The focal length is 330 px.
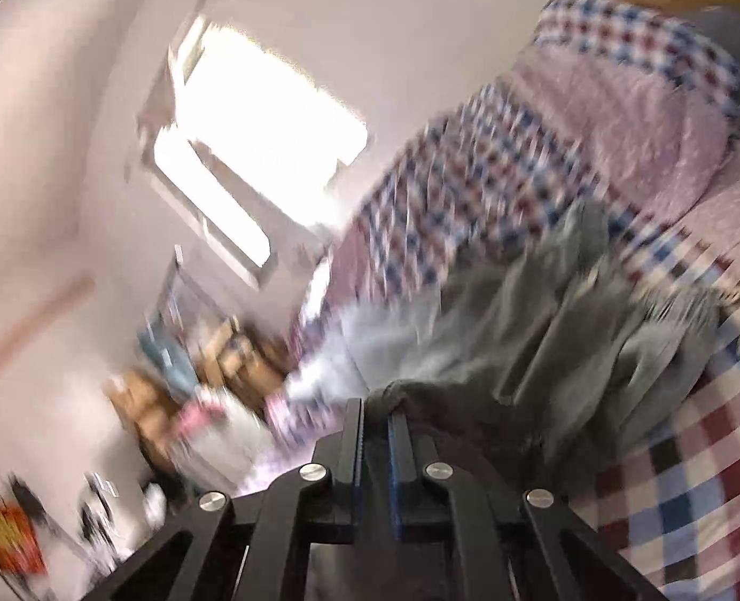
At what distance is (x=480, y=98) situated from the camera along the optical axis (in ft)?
2.409

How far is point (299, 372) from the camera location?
2.972 feet

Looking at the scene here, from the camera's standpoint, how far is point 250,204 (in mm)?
1283

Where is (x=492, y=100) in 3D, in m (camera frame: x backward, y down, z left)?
(-0.688, -0.519, -0.309)

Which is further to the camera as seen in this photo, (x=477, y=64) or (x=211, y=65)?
(x=211, y=65)

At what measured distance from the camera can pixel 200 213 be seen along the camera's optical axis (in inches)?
63.24

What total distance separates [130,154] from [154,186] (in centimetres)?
32.6

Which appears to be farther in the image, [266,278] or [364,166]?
[266,278]

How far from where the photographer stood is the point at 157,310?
1665 millimetres

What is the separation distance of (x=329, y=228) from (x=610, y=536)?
1.365 m

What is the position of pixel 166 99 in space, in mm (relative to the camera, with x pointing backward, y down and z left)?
(-1214, -1054, 1039)

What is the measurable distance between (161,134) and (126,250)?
2.984 ft

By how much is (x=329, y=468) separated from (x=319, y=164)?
4.754 ft

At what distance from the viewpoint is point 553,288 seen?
0.398 meters

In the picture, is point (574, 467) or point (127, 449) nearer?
point (574, 467)

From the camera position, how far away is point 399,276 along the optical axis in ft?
2.401

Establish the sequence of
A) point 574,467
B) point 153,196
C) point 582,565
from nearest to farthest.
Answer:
point 582,565 < point 574,467 < point 153,196

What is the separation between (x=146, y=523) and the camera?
114.6cm

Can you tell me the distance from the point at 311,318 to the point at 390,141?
710 millimetres

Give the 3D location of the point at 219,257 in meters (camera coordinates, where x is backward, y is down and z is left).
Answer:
(-1.642, -0.240, 0.815)

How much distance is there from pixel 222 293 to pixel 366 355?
1.396 meters

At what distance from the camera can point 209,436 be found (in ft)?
4.079

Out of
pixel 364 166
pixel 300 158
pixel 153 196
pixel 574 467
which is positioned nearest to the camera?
pixel 574 467
